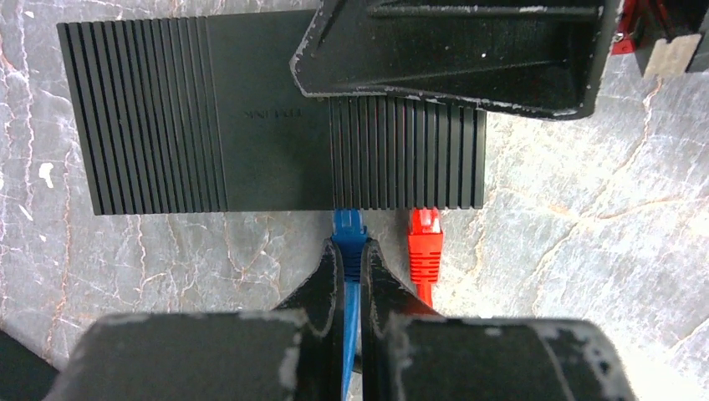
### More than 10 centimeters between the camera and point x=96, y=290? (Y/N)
Y

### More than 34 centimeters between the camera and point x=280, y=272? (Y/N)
N

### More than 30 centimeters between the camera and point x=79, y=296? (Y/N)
N

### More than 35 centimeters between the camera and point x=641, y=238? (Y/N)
N

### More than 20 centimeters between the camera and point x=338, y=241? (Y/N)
N

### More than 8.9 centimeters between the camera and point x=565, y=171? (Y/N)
Y

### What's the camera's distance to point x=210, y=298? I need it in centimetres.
16.6

